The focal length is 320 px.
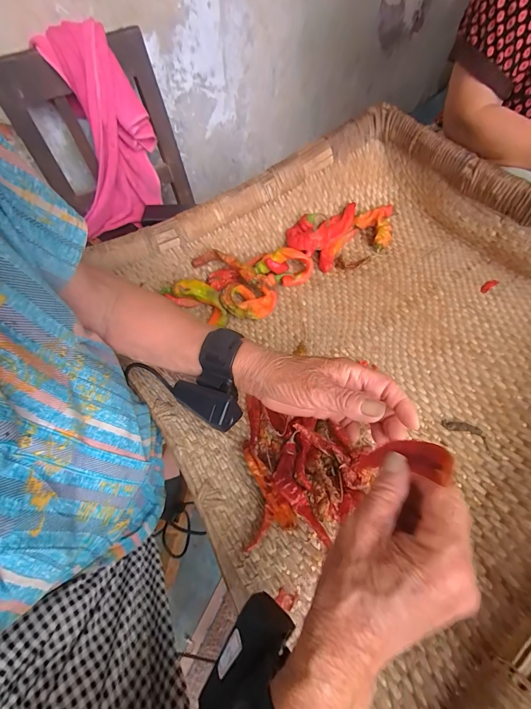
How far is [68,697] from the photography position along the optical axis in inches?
9.45

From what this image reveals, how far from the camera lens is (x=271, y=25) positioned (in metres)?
0.797

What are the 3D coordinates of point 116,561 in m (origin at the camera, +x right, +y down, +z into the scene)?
(-0.155, 0.214, 0.331)

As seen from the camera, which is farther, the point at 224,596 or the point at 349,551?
the point at 224,596

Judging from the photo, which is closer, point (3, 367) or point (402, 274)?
point (3, 367)

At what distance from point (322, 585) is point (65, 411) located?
0.719 feet

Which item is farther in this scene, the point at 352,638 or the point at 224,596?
the point at 224,596

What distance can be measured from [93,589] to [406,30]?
1.765m

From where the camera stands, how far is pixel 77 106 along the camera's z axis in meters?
0.574

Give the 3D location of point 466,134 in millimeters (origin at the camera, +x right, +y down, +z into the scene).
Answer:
(339, -370, 536)

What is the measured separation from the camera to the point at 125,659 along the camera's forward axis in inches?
10.36

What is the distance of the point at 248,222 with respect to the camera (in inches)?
20.36

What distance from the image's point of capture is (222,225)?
0.502 metres

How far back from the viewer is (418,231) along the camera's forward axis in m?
0.554

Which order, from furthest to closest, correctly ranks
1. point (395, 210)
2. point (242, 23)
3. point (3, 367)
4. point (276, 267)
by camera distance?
1. point (242, 23)
2. point (395, 210)
3. point (276, 267)
4. point (3, 367)

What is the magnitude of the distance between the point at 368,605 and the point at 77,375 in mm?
256

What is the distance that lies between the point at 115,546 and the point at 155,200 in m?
0.627

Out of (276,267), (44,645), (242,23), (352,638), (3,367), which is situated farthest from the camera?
(242,23)

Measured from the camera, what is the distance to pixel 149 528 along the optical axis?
0.364 meters

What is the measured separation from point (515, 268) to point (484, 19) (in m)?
0.370

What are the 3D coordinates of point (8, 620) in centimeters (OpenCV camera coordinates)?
(-18.5, 19.0, 22.9)

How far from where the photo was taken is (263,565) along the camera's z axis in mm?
299

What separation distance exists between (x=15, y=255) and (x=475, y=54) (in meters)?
0.694
